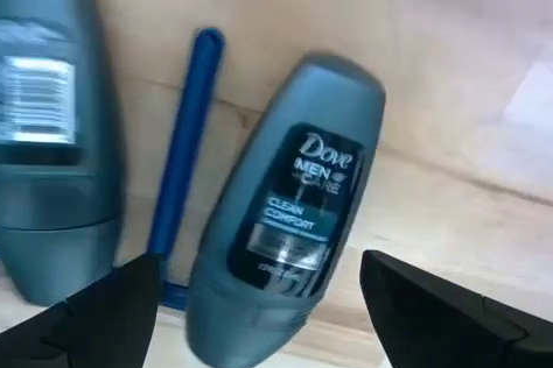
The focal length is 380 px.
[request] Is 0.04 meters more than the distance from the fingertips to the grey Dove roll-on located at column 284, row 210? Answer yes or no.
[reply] yes
